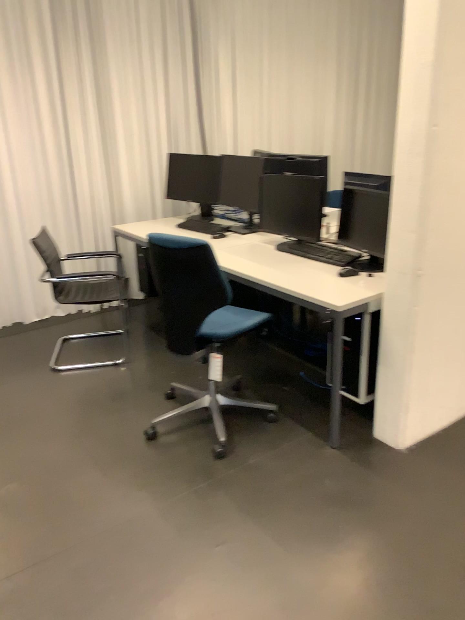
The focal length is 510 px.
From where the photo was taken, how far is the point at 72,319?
4.16 m

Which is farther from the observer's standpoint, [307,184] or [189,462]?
[307,184]

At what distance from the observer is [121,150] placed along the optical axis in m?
4.14

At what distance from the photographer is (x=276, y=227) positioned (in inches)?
129

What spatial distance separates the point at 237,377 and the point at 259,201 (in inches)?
50.4

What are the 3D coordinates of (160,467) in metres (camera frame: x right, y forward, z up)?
(-0.33, 2.35, -0.75)

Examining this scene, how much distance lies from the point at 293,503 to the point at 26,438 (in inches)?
54.7

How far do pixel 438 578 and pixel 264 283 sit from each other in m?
1.47

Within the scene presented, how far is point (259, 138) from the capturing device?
15.5 ft

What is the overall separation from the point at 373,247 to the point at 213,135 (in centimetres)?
239

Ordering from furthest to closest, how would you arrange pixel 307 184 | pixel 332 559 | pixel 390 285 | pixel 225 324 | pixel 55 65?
pixel 55 65
pixel 307 184
pixel 225 324
pixel 390 285
pixel 332 559

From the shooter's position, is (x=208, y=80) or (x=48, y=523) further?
(x=208, y=80)

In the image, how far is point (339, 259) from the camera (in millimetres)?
2871

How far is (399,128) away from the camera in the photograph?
80.7 inches

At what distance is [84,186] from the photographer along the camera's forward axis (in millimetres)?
4047

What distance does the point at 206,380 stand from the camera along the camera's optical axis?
3.07 m

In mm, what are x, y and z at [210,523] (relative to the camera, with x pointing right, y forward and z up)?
(-82, 2016, -863)

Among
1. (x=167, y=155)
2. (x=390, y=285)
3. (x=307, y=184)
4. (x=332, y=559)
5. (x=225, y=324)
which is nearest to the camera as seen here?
(x=332, y=559)

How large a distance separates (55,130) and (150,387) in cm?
210

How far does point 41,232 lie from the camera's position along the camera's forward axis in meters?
3.20

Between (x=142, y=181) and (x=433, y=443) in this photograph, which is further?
(x=142, y=181)

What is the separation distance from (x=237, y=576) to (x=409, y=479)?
0.90 meters

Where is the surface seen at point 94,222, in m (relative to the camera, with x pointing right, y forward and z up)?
(-1.11, 4.17, 0.65)
